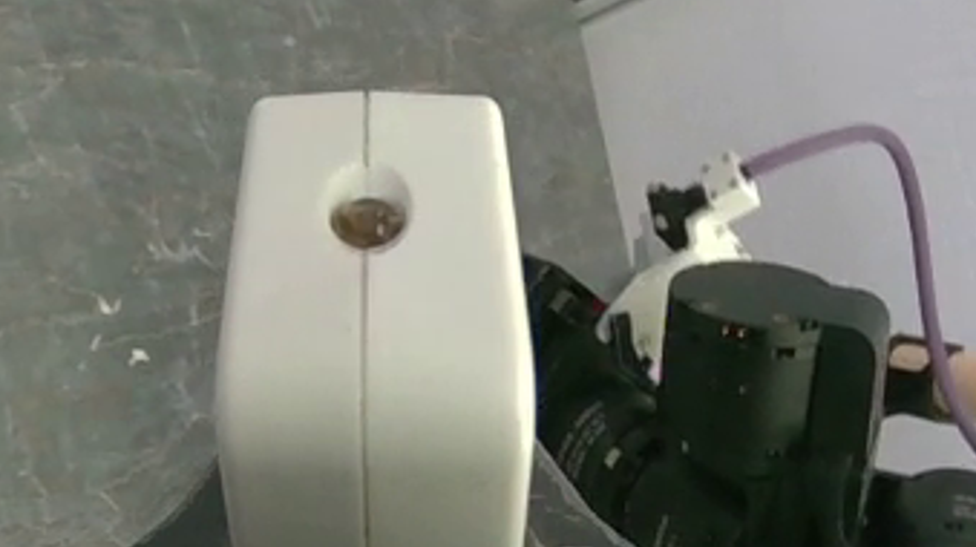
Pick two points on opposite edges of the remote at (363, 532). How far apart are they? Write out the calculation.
Actual span ≈ 2.0 cm
Edges: (231, 532), (525, 532)
Span in pixels = 525 - 231 = 294 px
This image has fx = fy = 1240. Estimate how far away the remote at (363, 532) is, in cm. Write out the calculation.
Depth = focal length · actual span / span in pixels = 1240 · 2.0 / 294 = 8.4 cm
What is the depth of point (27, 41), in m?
0.52
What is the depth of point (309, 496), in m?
0.08
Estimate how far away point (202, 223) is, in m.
0.57
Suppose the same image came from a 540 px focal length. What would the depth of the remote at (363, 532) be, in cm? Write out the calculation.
Depth = focal length · actual span / span in pixels = 540 · 2.0 / 294 = 3.7 cm
